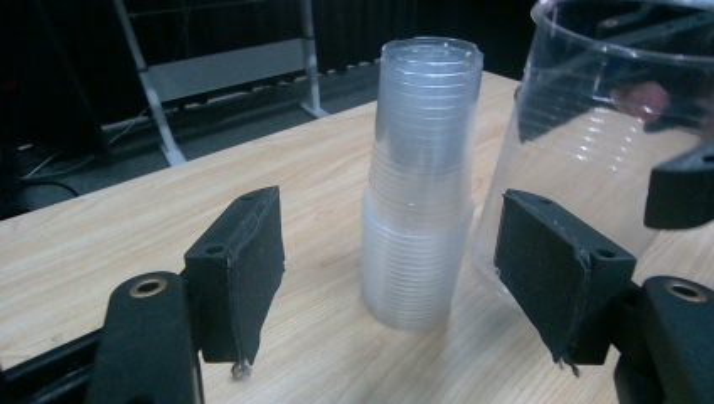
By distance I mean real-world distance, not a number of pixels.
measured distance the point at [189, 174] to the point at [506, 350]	377 millimetres.
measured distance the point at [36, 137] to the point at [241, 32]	1024 millimetres.
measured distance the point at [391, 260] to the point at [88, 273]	266 millimetres.
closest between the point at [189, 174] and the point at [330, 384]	The point at [330, 384].
